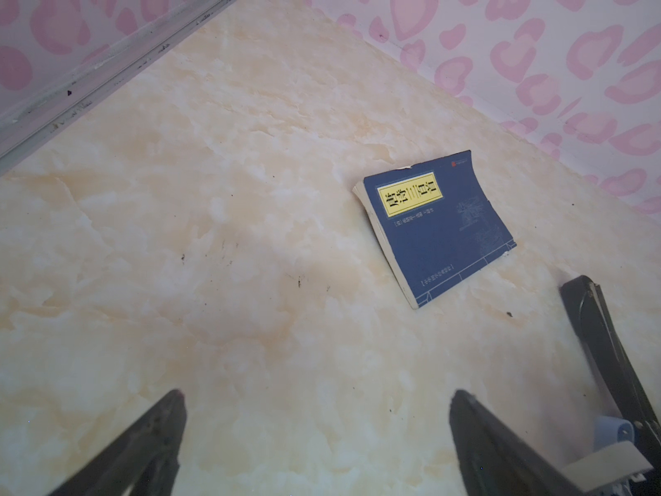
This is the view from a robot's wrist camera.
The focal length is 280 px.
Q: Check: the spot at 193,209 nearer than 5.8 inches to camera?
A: No
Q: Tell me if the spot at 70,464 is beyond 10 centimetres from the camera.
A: Yes
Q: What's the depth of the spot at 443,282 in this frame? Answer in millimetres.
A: That's 285 millimetres.
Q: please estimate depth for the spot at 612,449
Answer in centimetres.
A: Its depth is about 21.1 centimetres.
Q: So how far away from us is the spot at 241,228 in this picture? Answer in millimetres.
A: 241 millimetres, roughly.
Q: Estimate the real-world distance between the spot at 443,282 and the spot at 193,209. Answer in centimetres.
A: About 24.5 centimetres apart.
